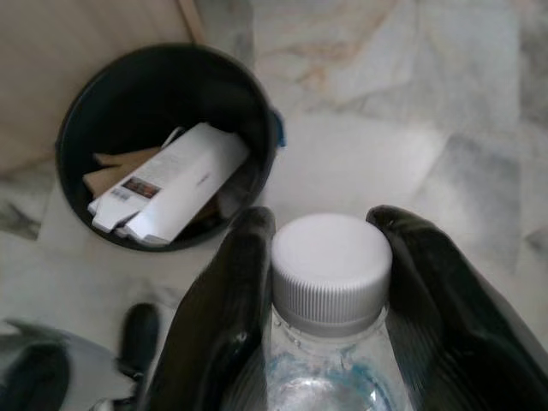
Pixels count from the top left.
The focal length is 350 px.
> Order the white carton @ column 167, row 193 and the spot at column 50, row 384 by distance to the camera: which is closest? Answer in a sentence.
In the comparison between the white carton @ column 167, row 193 and the spot at column 50, row 384, the closer to the camera is the spot at column 50, row 384.
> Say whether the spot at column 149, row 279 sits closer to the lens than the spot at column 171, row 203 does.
no
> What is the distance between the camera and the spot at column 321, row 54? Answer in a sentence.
The spot at column 321, row 54 lies at roughly 79.2 cm from the camera.
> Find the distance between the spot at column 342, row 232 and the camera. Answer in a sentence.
The depth of the spot at column 342, row 232 is 8.6 cm.
